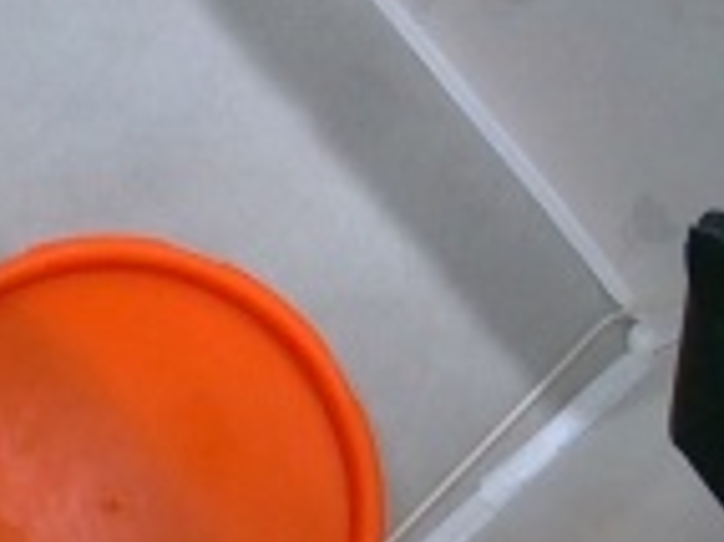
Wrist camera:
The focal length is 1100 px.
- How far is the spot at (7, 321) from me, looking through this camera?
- 30.0 cm or so.
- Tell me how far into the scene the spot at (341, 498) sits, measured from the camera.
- That's 32.1 cm.
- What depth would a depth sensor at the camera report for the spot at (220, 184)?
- Roughly 36.2 cm.
